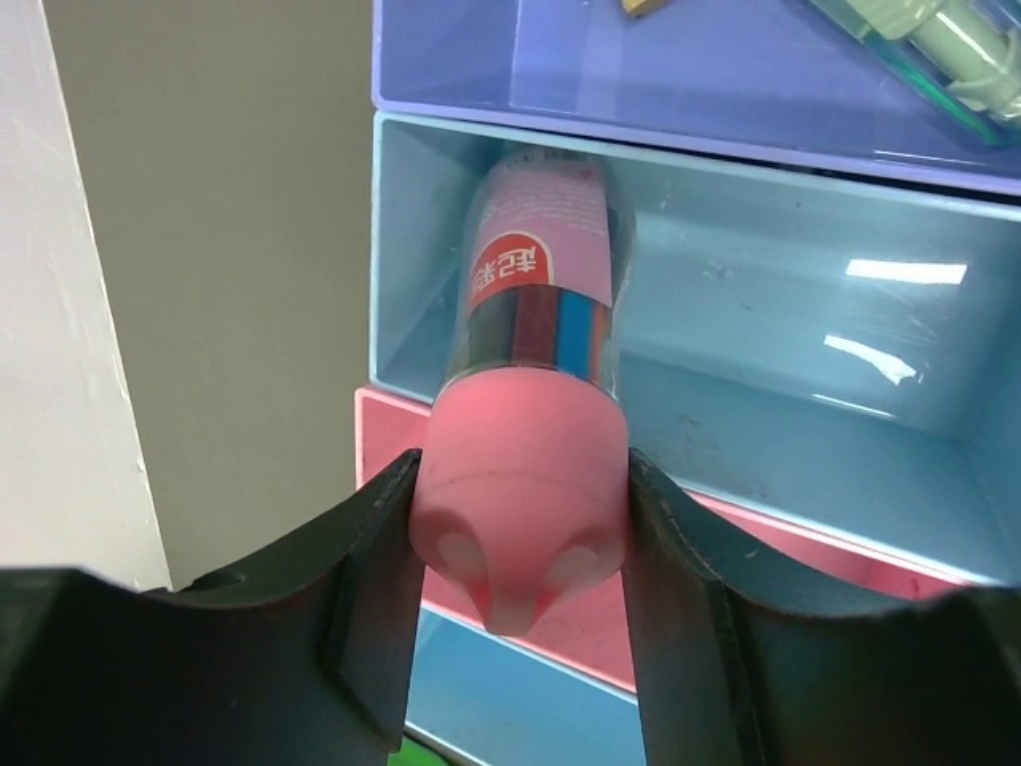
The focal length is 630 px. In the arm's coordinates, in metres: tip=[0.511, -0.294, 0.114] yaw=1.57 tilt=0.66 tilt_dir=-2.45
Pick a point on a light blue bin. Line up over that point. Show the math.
Light blue bin: at (766, 335)
Going straight down, the gripper lands at: (620, 370)
Error right in the image: about 0.043 m
Error up in the image: about 0.013 m
Image right, in the arm's axes = (cos(yaw), sin(yaw)) = (cos(1.57), sin(1.57)) = (0.001, 1.000)
Image up, in the arm's axes = (-sin(yaw), cos(yaw)) = (-1.000, 0.001)
Move = error right * image right + error up * image up = 0.043 * (0.001, 1.000) + 0.013 * (-1.000, 0.001) = (-0.013, 0.043) m
Goal = tip + move = (0.511, -0.294) + (-0.013, 0.043) = (0.498, -0.251) m
Distance to move = sqrt((-0.013)^2 + 0.043^2) = 0.045 m
Lined up before moving (within 0.02 m)? 0.045 >= 0.02, so no
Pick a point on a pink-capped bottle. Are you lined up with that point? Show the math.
Pink-capped bottle: at (519, 463)
Going straight down, the gripper lands at: (620, 370)
Error right in the image: about 0.015 m (as if seen from straight overhead; perspective puts the point's pixel left of the landing spot)
Error up in the image: about 0.019 m (as if seen from straight overhead; perspective puts the point's pixel below the landing spot)
Image right, in the arm's axes = (cos(yaw), sin(yaw)) = (cos(1.57), sin(1.57)) = (0.001, 1.000)
Image up, in the arm's axes = (-sin(yaw), cos(yaw)) = (-1.000, 0.001)
Move = error right * image right + error up * image up = 0.015 * (0.001, 1.000) + 0.019 * (-1.000, 0.001) = (-0.019, 0.015) m
Goal = tip + move = (0.511, -0.294) + (-0.019, 0.015) = (0.492, -0.279) m
Distance to move = sqrt((-0.019)^2 + 0.015^2) = 0.024 m
Lined up (within 0.02 m)? 0.024 >= 0.02, so no
